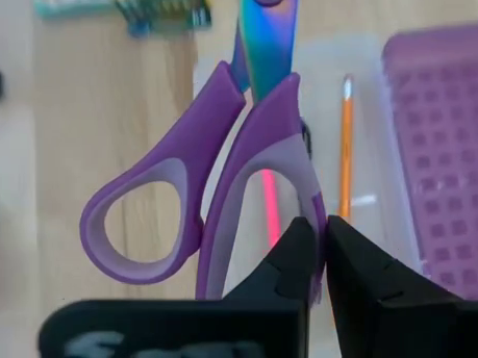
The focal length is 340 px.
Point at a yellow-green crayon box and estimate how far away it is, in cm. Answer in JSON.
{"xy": [161, 7], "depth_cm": 27.1}
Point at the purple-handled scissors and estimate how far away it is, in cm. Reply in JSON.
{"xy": [268, 145], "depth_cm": 9.7}
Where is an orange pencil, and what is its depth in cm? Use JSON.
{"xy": [347, 99], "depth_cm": 26.0}
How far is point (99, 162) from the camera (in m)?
0.264
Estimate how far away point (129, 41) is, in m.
0.283
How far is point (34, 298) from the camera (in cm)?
24.7
